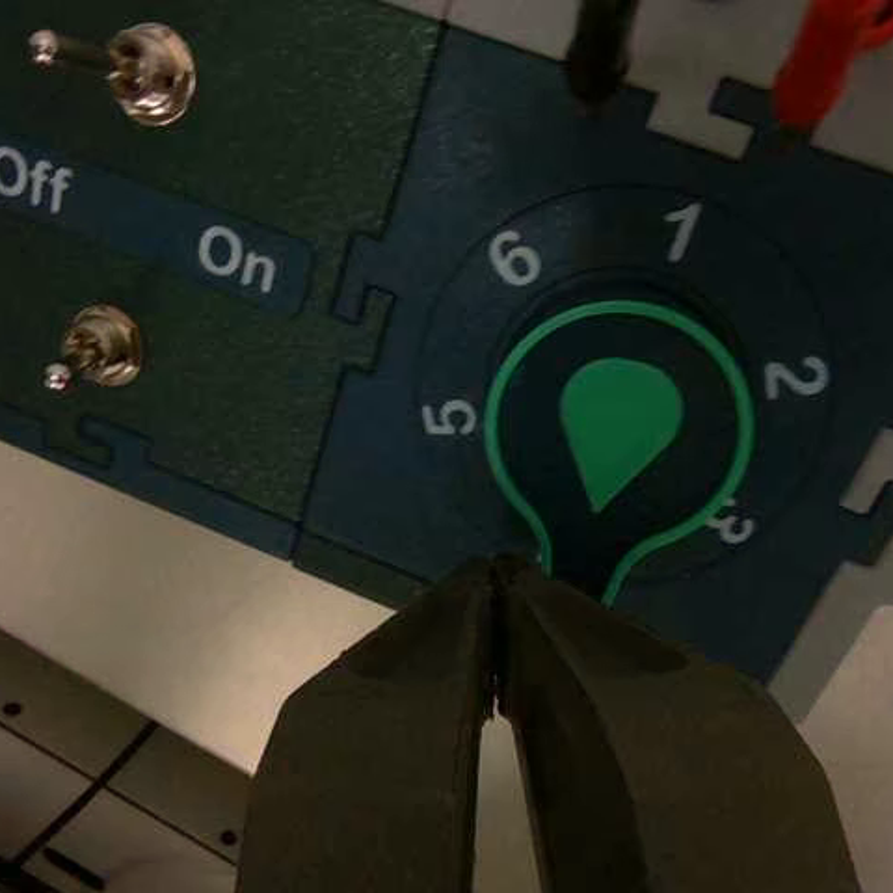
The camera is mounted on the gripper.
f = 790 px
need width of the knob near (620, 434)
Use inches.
Roughly 1.6 in.
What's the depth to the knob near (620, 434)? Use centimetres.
12.3 cm.
